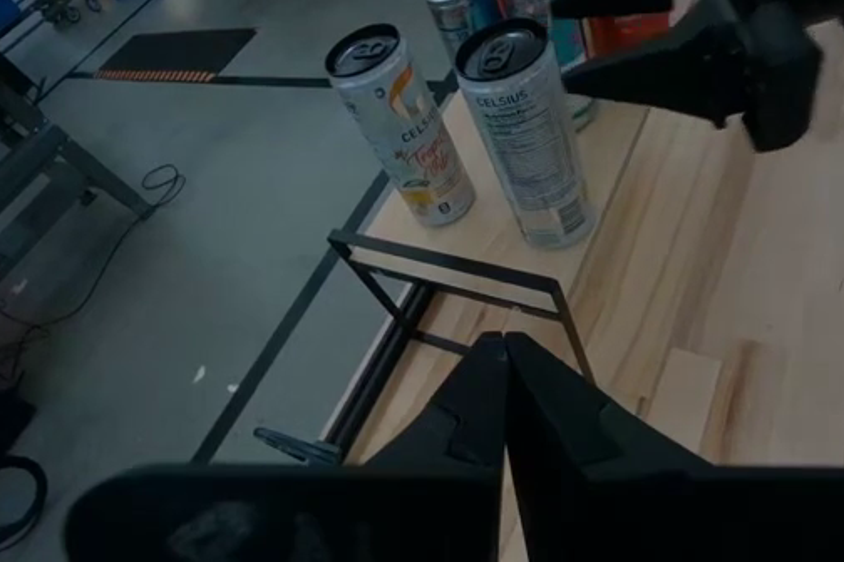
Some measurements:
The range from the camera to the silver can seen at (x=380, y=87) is 344 mm.
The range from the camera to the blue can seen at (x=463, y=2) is 399 mm.
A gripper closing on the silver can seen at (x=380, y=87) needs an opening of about 53 mm.
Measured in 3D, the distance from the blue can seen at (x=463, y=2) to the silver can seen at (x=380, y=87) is 112 mm.
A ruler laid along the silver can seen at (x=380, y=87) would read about 155 mm.
